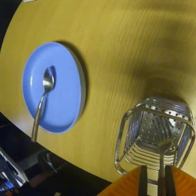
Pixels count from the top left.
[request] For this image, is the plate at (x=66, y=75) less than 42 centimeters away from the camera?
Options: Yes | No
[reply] Yes
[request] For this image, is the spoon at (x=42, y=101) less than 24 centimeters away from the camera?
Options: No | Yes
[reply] No
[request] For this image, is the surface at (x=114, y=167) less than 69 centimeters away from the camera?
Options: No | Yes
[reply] Yes
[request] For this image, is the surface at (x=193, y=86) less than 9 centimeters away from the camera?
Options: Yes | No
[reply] No
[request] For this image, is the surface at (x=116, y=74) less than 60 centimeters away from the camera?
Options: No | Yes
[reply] Yes
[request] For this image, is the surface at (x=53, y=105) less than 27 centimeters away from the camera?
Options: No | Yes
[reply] No
